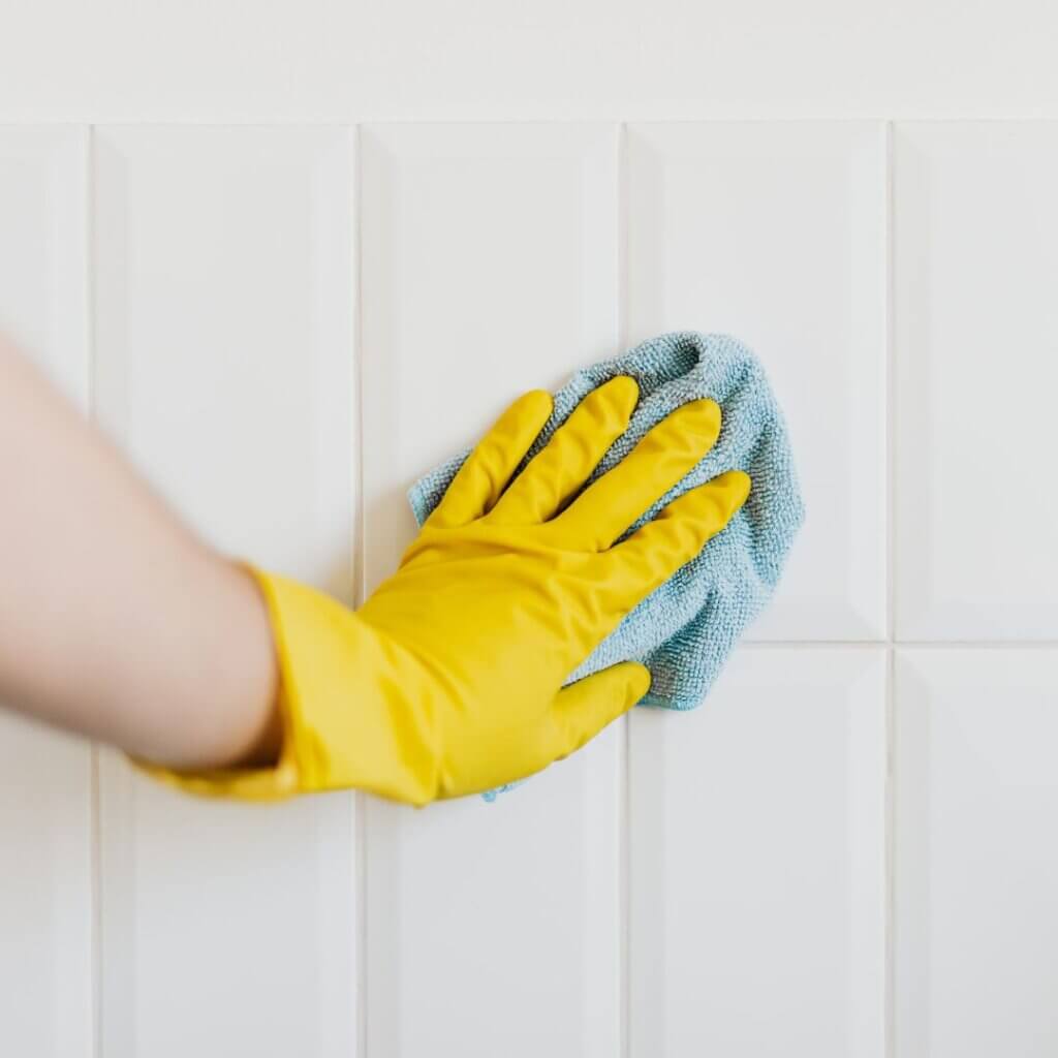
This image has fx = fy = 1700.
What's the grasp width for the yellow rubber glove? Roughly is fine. Approx. 0.09 meters
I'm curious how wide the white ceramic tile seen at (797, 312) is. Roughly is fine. Approx. 0.10 meters
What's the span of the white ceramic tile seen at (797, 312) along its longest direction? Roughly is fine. Approx. 0.21 meters
